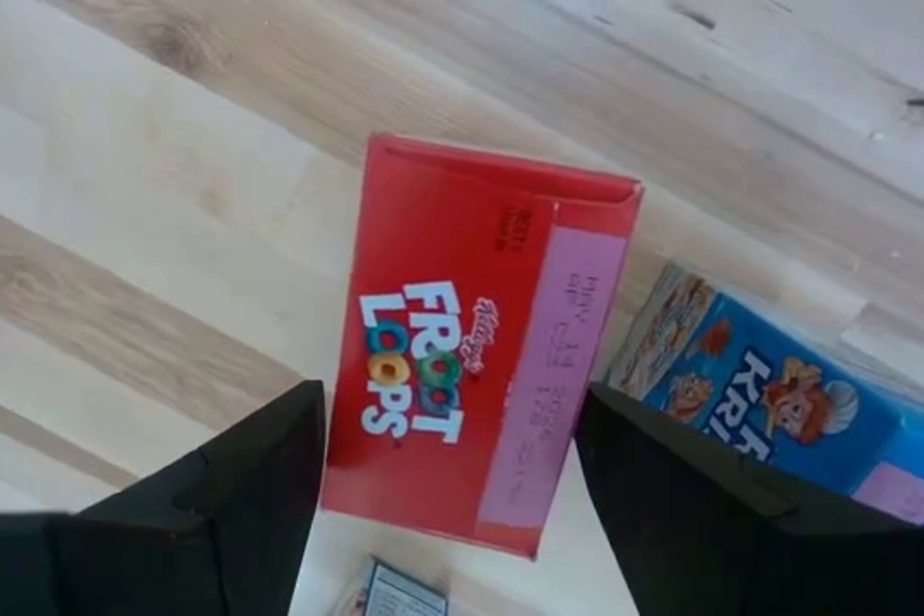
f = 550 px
how far to the red box at (473, 343) from gripper tips in each direction
Answer:
Looks like 0.001 m right, 0.018 m up and 0.011 m back.
